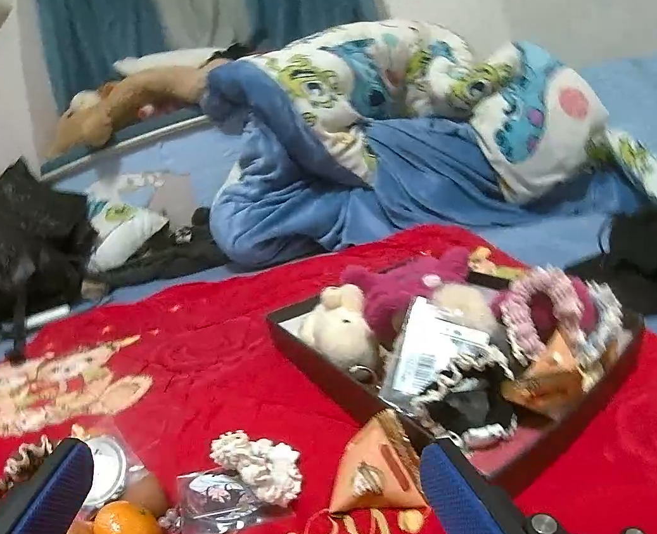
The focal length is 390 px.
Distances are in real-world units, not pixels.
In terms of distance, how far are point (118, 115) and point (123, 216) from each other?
403 mm

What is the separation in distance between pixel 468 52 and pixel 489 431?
3.817ft

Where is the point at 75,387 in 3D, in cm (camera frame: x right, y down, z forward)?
(-31.5, 14.5, 39.7)

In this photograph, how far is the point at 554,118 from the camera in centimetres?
72.1

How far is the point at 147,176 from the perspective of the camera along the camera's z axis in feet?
4.302

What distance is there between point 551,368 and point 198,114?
1.333 metres

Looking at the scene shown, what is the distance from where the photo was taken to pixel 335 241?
880mm

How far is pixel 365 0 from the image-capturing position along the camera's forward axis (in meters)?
1.313

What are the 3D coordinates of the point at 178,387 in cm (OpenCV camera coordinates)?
(-15.3, 12.3, 36.6)

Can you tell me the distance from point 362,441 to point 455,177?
80.3 cm

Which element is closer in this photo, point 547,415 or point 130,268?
point 547,415

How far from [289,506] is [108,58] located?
7.483ft

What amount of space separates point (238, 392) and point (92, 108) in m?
1.440

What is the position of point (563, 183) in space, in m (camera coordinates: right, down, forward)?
(0.555, -0.211, 0.780)

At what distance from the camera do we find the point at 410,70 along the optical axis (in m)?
1.073

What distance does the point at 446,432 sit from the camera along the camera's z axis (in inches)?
8.12

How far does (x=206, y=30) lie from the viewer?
1.705 metres

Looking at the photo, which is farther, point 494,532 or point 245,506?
point 245,506

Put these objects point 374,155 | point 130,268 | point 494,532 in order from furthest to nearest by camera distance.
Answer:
point 130,268 > point 374,155 > point 494,532

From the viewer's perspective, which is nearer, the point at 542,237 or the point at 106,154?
the point at 542,237

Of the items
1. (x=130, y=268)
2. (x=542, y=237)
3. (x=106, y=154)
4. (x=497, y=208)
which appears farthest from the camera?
(x=106, y=154)

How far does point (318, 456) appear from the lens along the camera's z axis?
23.6 centimetres

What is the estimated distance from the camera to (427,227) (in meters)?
0.772
